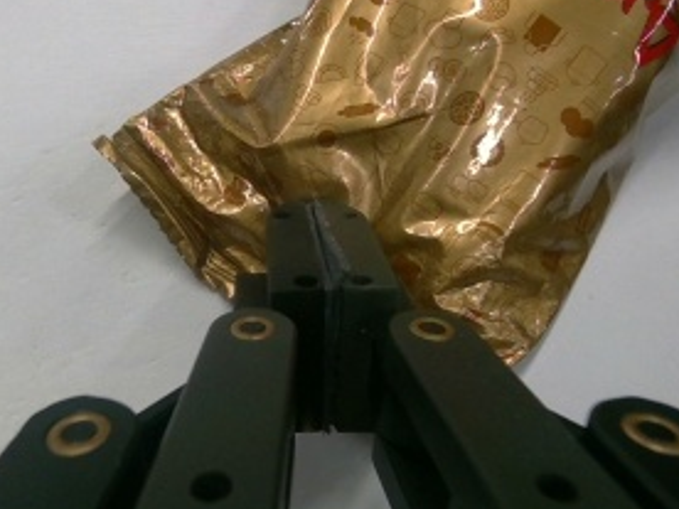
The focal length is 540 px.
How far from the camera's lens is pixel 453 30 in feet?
0.348

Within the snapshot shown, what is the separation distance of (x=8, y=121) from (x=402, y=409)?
115 mm

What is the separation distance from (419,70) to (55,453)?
0.090m

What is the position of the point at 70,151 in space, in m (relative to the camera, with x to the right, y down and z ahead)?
(-0.064, -0.025, 0.121)

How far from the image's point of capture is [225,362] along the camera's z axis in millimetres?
66

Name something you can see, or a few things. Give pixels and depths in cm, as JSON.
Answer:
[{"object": "bag", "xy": [444, 114], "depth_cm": 10.6}]

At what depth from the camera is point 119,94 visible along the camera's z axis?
0.131 m

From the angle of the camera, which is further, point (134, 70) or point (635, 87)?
point (134, 70)

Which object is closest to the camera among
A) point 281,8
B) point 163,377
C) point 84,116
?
point 163,377

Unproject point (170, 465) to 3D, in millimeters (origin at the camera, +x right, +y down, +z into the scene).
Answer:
(-17, 21, 50)

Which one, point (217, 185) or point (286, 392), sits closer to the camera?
point (286, 392)

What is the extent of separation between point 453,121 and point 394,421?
58 mm

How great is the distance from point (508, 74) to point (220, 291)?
6.9 cm

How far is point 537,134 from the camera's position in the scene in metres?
0.105

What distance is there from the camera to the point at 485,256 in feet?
0.333

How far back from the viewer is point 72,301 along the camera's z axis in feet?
0.342

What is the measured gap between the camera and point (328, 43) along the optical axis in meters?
0.105

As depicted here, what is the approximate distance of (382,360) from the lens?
7.8 cm
